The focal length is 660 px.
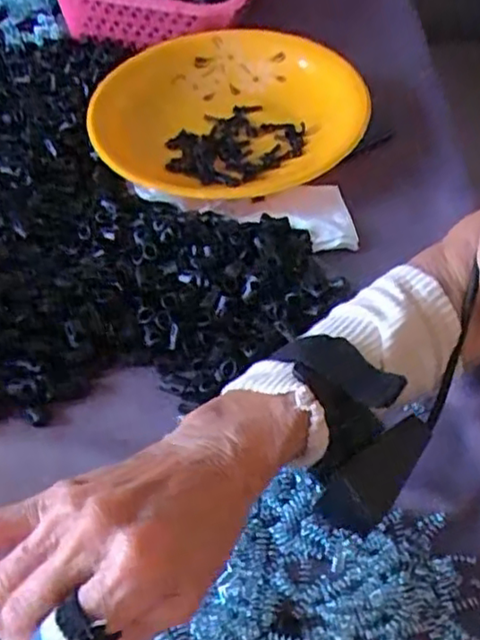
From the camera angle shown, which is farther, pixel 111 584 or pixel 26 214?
pixel 26 214

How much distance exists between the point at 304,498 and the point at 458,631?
10.5cm

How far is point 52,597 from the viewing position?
0.230 m

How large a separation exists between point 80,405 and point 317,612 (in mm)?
203

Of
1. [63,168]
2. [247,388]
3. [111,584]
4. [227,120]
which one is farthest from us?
[227,120]

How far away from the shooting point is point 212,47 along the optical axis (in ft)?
2.287

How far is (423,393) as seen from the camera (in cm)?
35.2

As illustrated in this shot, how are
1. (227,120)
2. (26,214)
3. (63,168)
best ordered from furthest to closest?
(227,120) → (63,168) → (26,214)

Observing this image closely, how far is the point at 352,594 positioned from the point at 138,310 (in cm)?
23.5

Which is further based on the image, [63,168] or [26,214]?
[63,168]

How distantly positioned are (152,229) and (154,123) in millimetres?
163

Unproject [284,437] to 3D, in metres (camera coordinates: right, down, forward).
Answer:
(0.020, 0.053, 0.295)

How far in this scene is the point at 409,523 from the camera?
368mm

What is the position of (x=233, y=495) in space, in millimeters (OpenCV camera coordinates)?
(-3, 74, 272)

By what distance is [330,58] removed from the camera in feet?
2.162

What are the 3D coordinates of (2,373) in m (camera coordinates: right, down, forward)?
(-0.155, 0.036, 0.428)

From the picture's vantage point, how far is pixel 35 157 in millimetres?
594

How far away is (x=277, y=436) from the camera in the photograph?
0.294 m

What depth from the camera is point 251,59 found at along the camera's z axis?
0.688 meters

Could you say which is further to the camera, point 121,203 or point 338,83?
point 338,83

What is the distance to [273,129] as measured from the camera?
0.640m

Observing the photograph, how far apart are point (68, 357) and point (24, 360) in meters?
0.029

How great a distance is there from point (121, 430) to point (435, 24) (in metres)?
1.561
